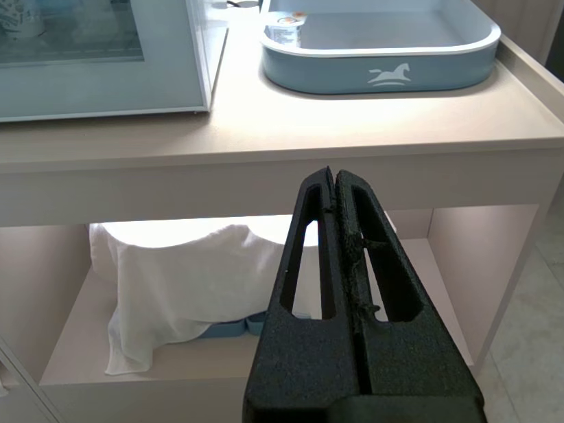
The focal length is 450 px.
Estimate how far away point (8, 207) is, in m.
0.541
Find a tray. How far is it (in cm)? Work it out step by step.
Pixel: (416, 55)
Opposite edges: (262, 42), (500, 34)
Apparent size = sqrt((500 - 262)**2 + (42 - 34)**2) = 238 px
Physical size ~ 32.0 cm
Depth = focal length * physical size / apparent size = 450 * 32.0 / 238 = 60.5 cm
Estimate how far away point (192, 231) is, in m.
0.768
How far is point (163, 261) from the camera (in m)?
0.762
